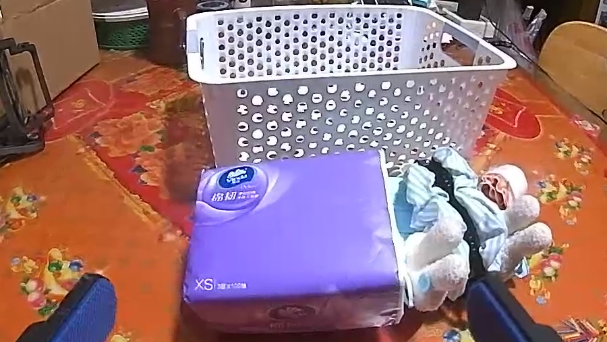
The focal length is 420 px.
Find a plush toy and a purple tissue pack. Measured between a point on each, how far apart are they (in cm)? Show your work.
Plush toy: at (495, 200), depth ≈ 28.2 cm
Purple tissue pack: at (293, 242), depth ≈ 22.4 cm
Difference across the image ≈ 15.2 cm
Depth difference = 28.2 − 22.4 = 5.8 cm
Total distance = √(difference across the image² + depth difference²) = √(15.2² + 5.8²) = 16.3 cm
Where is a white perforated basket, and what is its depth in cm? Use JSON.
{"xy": [293, 81], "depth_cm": 32.1}
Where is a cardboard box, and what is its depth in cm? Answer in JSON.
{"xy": [38, 1], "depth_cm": 45.8}
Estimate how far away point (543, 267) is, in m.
0.306
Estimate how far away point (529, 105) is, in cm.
56.2
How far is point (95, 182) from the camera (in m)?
0.395
